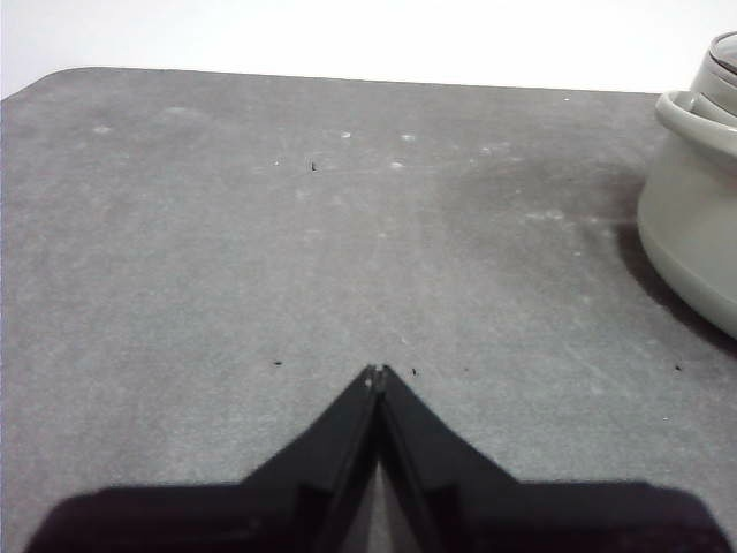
> How far does the lidded pot at <690, 220> lie from the point of view of this shot?
A: 30.1 cm
B: 7.0 cm
C: 14.5 cm
A
> The surface at <212, 370> or the surface at <261, 145>: which one is nearer the camera?
A: the surface at <261, 145>
B: the surface at <212, 370>
B
> So which is further, the surface at <525, 157> or the surface at <92, 53>?
A: the surface at <92, 53>
B: the surface at <525, 157>
A
> Give me the depth of the surface at <144, 160>.
A: 23.9 cm
B: 46.1 cm
B
> Which is further into the scene, the surface at <491, 445> or the surface at <323, 267>?
A: the surface at <323, 267>
B: the surface at <491, 445>
A
> distance from the surface at <92, 53> to the lidded pot at <690, 220>?
A: 71.6 cm
B: 109.6 cm
C: 46.7 cm
A
